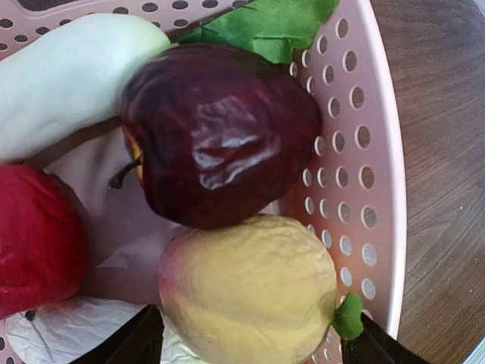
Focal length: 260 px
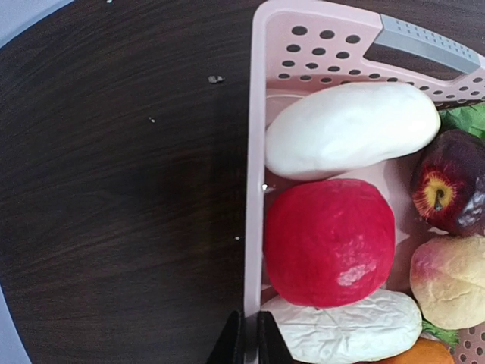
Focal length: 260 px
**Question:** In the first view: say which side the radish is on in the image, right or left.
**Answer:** Left.

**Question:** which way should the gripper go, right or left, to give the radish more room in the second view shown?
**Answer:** Left.

